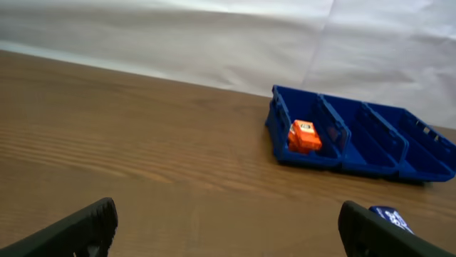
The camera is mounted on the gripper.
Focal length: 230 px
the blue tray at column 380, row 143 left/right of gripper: right
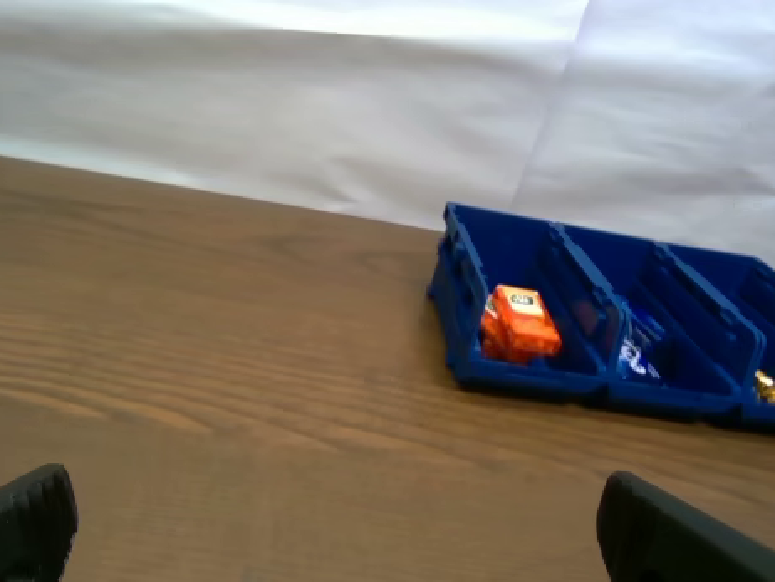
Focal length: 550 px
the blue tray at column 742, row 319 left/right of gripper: right
